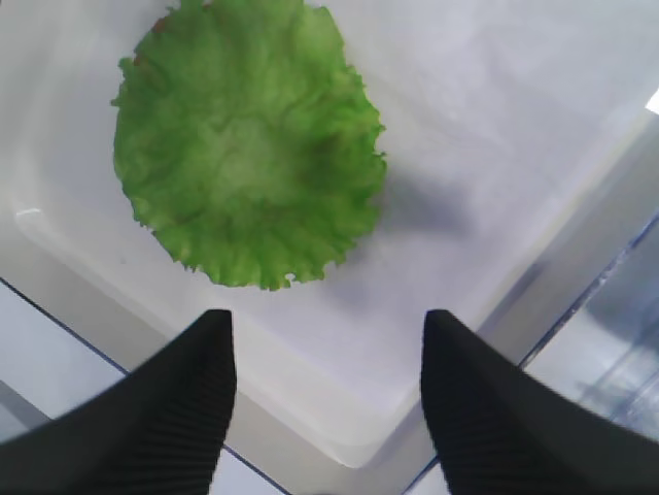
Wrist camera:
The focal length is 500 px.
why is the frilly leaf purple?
it's not purple, it's green.
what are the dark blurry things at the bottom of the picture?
they look like the two fingers of the gripper.
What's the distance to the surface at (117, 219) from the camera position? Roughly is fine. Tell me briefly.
Estimated at 0.25 m.
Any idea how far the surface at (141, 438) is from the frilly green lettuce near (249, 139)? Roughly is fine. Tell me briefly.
Around 0.14 m.
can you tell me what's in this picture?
a frilly green lettuce-like leaf sits in a whitish tray, with two dark gripper fingers reaching in from the bottom.
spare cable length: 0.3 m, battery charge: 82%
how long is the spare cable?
the spare cable is 0.3 m long.
